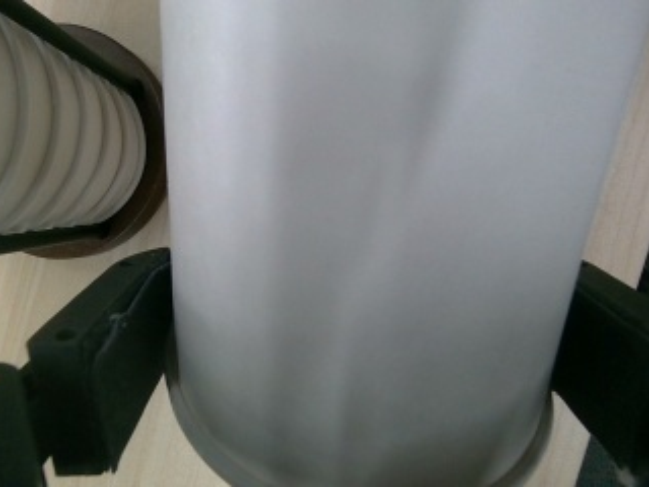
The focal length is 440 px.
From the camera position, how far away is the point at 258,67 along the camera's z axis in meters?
0.048

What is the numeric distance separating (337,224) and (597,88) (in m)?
0.033

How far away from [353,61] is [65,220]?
0.158 m

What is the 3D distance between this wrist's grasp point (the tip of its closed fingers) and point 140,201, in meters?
0.121

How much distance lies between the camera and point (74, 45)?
0.144 m

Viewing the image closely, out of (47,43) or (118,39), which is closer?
(47,43)

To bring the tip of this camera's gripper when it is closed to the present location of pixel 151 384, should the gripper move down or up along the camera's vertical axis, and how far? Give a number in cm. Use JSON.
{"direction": "down", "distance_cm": 2.0}

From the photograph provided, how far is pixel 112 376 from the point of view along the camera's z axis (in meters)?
0.066

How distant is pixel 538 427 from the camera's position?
0.245 ft

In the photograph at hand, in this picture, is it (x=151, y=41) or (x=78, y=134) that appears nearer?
(x=78, y=134)

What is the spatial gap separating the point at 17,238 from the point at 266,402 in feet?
0.426

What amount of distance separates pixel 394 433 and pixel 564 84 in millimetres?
48

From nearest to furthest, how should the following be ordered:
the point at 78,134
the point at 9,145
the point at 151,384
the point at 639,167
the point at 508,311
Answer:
the point at 508,311, the point at 151,384, the point at 9,145, the point at 78,134, the point at 639,167

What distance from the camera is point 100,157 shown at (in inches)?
6.39

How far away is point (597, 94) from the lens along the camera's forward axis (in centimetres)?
5.2

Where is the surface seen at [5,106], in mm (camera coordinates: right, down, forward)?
(-89, -38, 116)

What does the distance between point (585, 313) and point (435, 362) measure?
0.029 metres

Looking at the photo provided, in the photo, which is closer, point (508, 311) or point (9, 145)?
point (508, 311)

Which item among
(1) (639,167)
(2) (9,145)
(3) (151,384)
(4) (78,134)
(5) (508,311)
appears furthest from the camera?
(1) (639,167)

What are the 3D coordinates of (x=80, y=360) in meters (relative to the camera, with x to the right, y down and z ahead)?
(-0.034, 0.016, 0.059)

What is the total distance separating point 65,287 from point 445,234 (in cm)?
21.0

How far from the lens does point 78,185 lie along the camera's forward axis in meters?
0.157

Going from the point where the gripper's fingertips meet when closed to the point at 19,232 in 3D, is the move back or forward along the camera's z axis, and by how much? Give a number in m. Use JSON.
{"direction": "forward", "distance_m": 0.034}

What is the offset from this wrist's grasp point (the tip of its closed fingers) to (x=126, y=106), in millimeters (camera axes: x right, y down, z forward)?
(-88, -64, 68)

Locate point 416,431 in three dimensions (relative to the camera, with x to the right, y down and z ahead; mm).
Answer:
(13, 26, 61)

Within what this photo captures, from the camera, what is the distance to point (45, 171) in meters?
0.138

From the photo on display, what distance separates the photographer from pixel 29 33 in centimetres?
13.0
